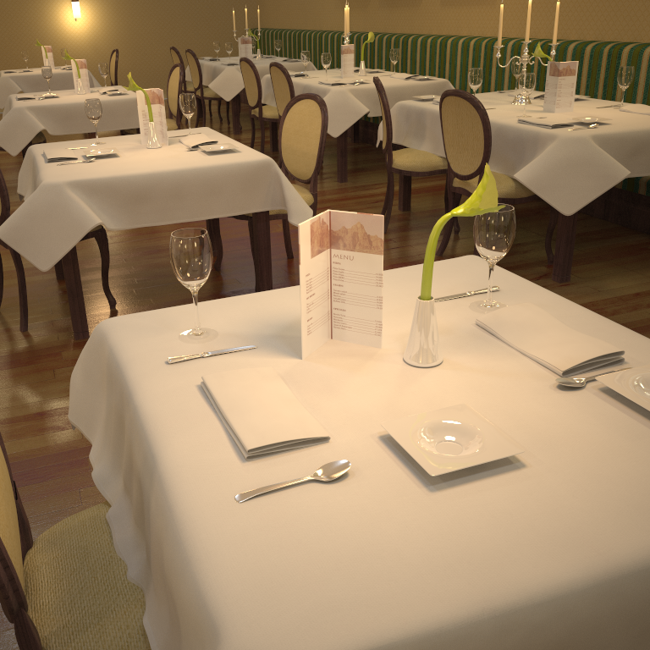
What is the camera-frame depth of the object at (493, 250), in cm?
163.4
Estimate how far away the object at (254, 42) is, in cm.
937.5
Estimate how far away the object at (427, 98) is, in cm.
504.4
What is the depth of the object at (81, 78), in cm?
649.6
